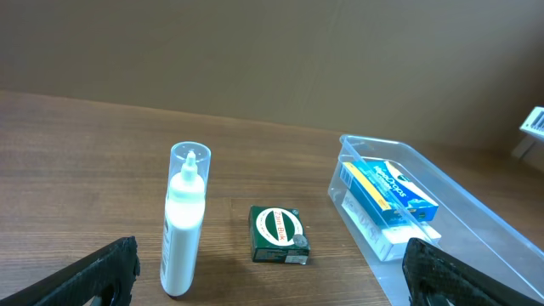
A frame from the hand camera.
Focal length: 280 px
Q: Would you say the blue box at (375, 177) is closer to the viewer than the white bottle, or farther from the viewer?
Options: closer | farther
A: farther
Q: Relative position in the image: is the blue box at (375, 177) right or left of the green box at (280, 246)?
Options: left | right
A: right
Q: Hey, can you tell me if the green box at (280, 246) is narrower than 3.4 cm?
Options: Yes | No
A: No
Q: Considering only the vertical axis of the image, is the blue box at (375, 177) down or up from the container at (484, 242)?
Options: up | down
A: up
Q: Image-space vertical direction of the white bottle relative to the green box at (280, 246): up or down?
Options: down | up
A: up
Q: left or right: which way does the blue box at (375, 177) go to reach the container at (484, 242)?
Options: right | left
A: right
